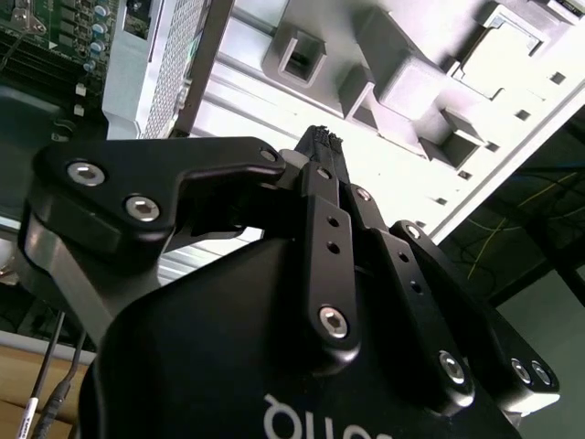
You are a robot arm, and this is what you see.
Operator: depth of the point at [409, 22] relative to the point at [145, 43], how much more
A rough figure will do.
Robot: I'd say 14 centimetres.
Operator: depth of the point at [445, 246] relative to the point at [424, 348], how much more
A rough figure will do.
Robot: I'd say 150 centimetres.
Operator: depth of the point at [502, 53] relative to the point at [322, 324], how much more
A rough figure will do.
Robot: I'd say 23 centimetres.
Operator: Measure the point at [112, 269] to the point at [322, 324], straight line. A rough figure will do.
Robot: Straight line: 4 centimetres.
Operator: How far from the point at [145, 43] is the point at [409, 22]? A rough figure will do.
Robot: I'd say 23 centimetres.
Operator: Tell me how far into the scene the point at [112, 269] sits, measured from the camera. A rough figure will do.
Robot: Roughly 7 centimetres.
